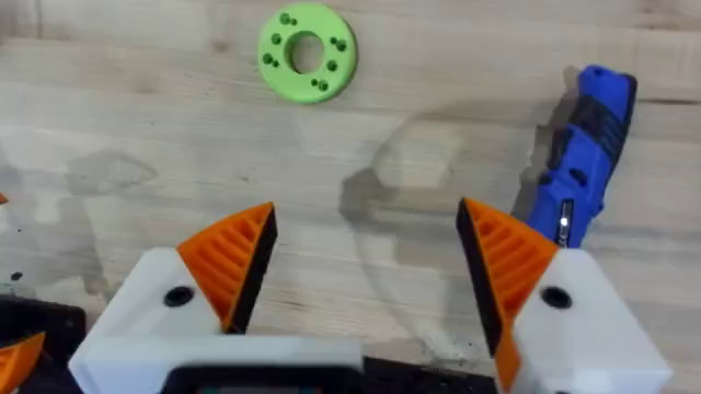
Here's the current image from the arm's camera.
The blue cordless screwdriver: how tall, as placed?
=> It stands 4.3 centimeters high.
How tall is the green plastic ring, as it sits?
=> I'd say 2.1 centimeters.
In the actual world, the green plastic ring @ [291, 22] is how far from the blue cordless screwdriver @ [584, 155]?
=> Estimated: 27.4 centimeters.
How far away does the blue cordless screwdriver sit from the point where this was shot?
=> Somewhere near 32.0 centimeters.
